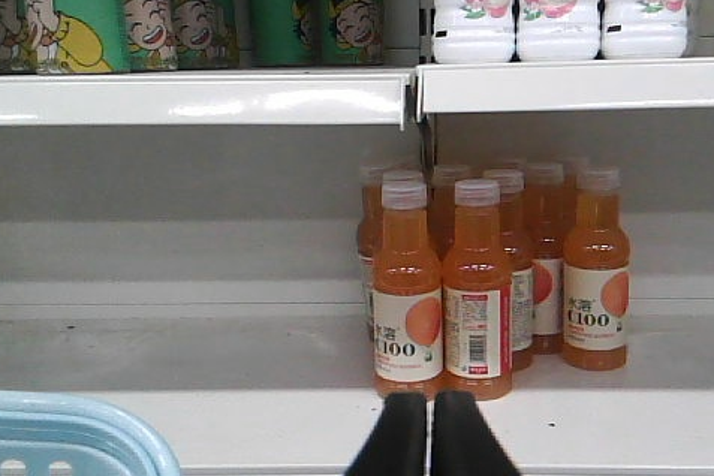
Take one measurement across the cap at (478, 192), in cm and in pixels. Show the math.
Real size ≈ 3.8 cm
Edge pixels: (455, 192), (499, 192)
Apparent size = 499 - 455 = 44 px
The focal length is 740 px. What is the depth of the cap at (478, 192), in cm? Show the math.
Depth = focal length × real size / apparent size = 740 × 3.8 / 44 = 63.9 cm
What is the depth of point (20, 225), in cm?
88.7
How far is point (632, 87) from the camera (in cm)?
46.8
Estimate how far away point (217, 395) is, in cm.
69.7
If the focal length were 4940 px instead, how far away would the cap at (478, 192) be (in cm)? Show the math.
Depth = focal length × real size / apparent size = 4940 × 3.8 / 44 = 426.6 cm
